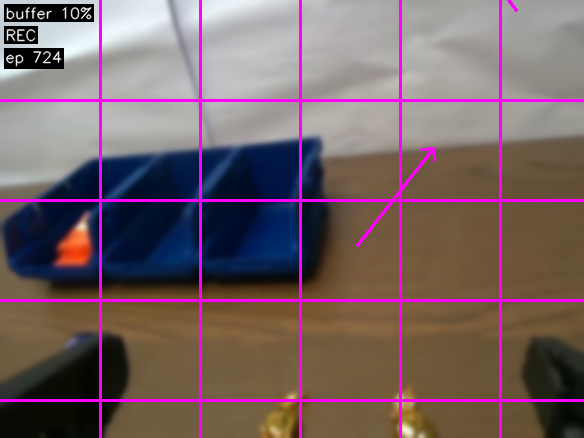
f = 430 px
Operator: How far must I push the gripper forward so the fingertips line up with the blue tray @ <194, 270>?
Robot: 23.9 centimetres
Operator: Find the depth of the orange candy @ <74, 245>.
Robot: 42.4 centimetres
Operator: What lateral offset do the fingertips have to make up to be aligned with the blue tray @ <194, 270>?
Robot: 12.7 centimetres to the left
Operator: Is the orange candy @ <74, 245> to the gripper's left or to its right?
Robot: left
